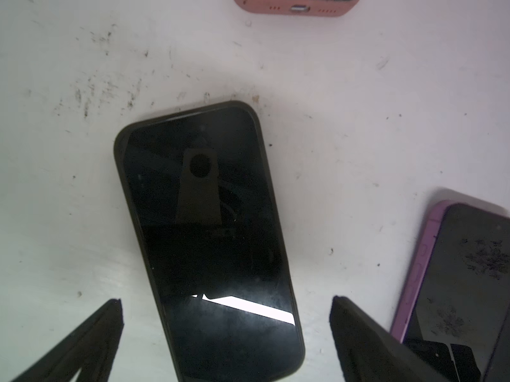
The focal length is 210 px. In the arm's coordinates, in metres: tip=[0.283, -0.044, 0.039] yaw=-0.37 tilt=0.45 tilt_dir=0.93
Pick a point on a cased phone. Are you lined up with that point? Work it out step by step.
Cased phone: at (207, 238)
Where the gripper would land: (223, 284)
Offset right in the image ≈ -0.008 m
Offset up in the image ≈ 0.025 m
Image right, in the arm's axes = (cos(yaw), sin(yaw)) = (cos(-0.37), sin(-0.37)) = (0.932, -0.362)
Image up, in the arm's axes = (-sin(yaw), cos(yaw)) = (0.362, 0.932)
Move = offset right · image right + offset up · image up = -0.008 · (0.932, -0.362) + 0.025 · (0.362, 0.932) = (0.002, 0.026) m
Goal = tip + move = (0.283, -0.044) + (0.002, 0.026) = (0.285, -0.018) m
Distance to move = √(0.002² + 0.026²) = 0.026 m
Lined up (within 0.02 m)? 0.026 ≥ 0.02, so no
